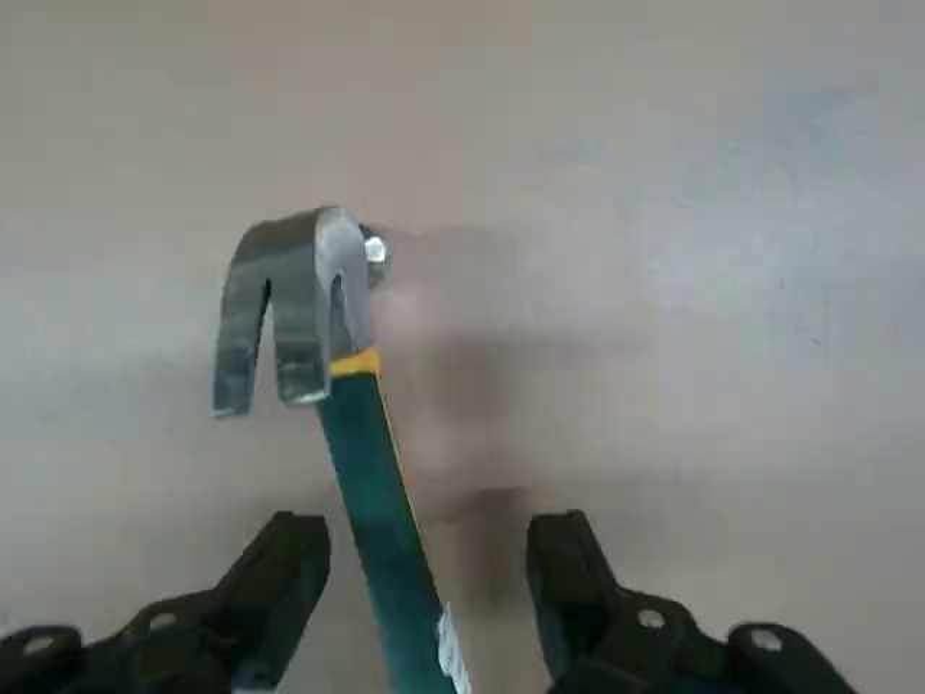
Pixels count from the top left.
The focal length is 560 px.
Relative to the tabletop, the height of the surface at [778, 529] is 0.0 cm.
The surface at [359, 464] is 5.2 cm above the tabletop.
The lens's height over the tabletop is 20.1 cm.
